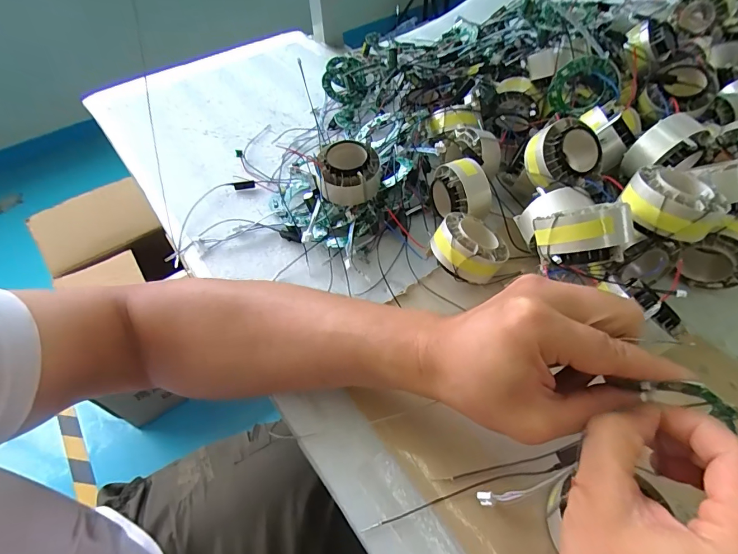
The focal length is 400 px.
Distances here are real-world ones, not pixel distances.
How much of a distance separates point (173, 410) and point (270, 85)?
35.55 inches

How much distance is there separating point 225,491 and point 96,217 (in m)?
1.051

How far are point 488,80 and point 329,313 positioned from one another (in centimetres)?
37.6

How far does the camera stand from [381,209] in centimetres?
41.9

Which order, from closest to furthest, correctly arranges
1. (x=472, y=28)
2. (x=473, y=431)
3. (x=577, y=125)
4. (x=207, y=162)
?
(x=473, y=431) → (x=577, y=125) → (x=207, y=162) → (x=472, y=28)

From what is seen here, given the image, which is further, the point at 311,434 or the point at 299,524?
the point at 299,524

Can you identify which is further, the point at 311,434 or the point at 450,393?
the point at 311,434

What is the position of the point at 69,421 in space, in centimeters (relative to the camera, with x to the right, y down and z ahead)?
(-82.9, 39.9, 110.6)

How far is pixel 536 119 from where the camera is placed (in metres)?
0.475

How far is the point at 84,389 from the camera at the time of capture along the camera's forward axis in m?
0.296

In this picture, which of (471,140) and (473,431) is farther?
(471,140)

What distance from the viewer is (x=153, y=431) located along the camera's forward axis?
109.1 cm

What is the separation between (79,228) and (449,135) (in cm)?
115.6

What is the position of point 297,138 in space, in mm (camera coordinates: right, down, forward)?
(-97, -186, 538)

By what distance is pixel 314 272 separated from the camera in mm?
399

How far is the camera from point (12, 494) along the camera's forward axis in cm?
25.0

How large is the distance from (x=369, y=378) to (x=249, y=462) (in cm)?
24.4

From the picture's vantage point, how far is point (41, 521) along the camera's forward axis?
271mm

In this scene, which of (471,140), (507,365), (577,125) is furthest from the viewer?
(471,140)

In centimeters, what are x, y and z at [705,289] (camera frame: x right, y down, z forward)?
(30.7, 1.1, 36.5)

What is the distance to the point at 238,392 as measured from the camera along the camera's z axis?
0.306 m

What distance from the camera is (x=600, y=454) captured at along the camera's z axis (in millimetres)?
195

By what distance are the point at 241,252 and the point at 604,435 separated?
13.91 inches
